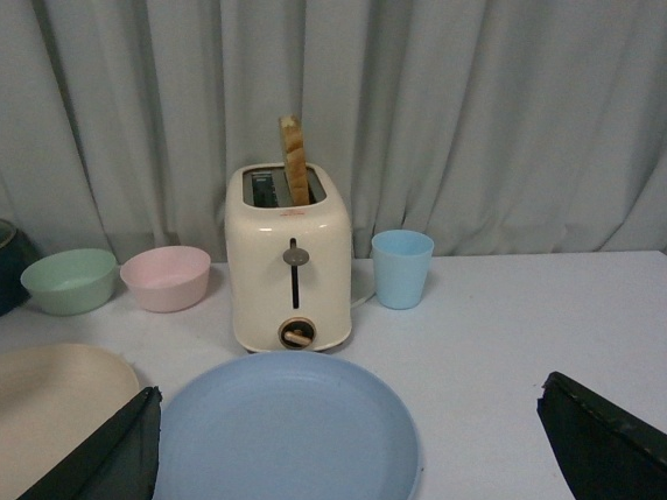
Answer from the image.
vertical distance from gripper axis to the blue plate located at (283, 456) (gripper frame)? Roughly is fine. Don't use digits.
Down: two hundred fifty-eight millimetres
what's the forward distance to the blue plate located at (283, 456) from the fingertips along the approach axis
Roughly is fine. Don't use digits.
One hundred ninety-seven millimetres
With respect to the gripper, is the blue plate located at (283, 456) located on the left or on the right?
Left
